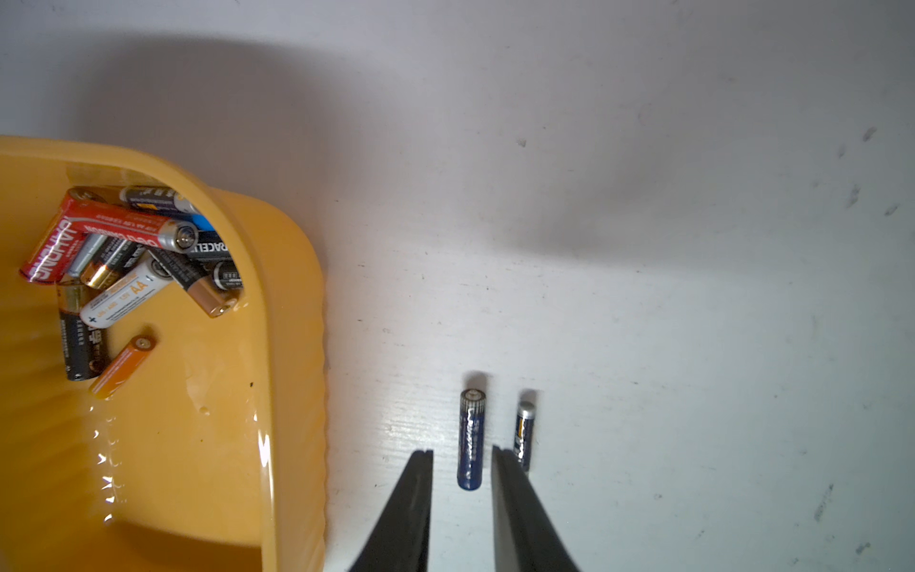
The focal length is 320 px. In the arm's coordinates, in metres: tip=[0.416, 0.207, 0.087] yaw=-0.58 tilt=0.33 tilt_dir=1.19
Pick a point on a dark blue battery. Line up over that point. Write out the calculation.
Dark blue battery: at (472, 396)
Where the gripper would land: (467, 367)
Offset right in the image ≈ 0.003 m
Offset up in the image ≈ -0.011 m
Image right, in the arm's axes = (cos(yaw), sin(yaw)) = (cos(-0.58), sin(-0.58)) = (0.836, -0.548)
Image up, in the arm's axes = (-sin(yaw), cos(yaw)) = (0.548, 0.836)
Move = offset right × image right + offset up × image up = 0.003 × (0.836, -0.548) + (-0.011) × (0.548, 0.836) = (-0.004, -0.011) m
Target = tip + move = (0.416, 0.207) + (-0.004, -0.011) = (0.412, 0.196) m
Length of the move = √((-0.004)² + (-0.011)²) = 0.012 m
Lined up before the move (within 0.02 m)? 0.012 < 0.02, so yes
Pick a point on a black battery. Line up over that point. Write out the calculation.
Black battery: at (84, 340)
Where the gripper would land: (467, 367)
Offset right in the image ≈ -0.203 m
Offset up in the image ≈ 0.010 m
Image right, in the arm's axes = (cos(yaw), sin(yaw)) = (cos(-0.58), sin(-0.58)) = (0.836, -0.548)
Image up, in the arm's axes = (-sin(yaw), cos(yaw)) = (0.548, 0.836)
Move = offset right × image right + offset up × image up = -0.203 × (0.836, -0.548) + 0.010 × (0.548, 0.836) = (-0.164, 0.120) m
Target = tip + move = (0.416, 0.207) + (-0.164, 0.120) = (0.252, 0.327) m
Length of the move = √((-0.164)² + 0.120²) = 0.203 m
Lined up before the move (within 0.02 m)? 0.203 ≥ 0.02, so no
